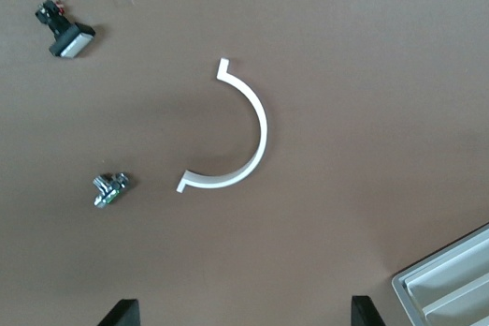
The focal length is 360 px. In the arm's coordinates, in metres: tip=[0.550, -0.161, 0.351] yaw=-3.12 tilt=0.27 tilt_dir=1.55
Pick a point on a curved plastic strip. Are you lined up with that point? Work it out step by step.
Curved plastic strip: pixel (194, 179)
Where the gripper would land: (264, 126)
Error right in the image ≈ -0.102 m
Error up in the image ≈ -0.075 m
Image right, in the arm's axes = (cos(yaw), sin(yaw)) = (cos(-3.12), sin(-3.12)) = (-1.000, -0.022)
Image up, in the arm's axes = (-sin(yaw), cos(yaw)) = (0.022, -1.000)
Move = error right · image right + error up · image up = -0.102 · (-1.000, -0.022) + (-0.075) · (0.022, -1.000) = (0.100, 0.077) m
Target = tip + move = (0.550, -0.161) + (0.100, 0.077) = (0.650, -0.084) m
Length of the move = √(0.100² + 0.077²) = 0.126 m
Lined up (within 0.02 m)? 0.126 ≥ 0.02, so no
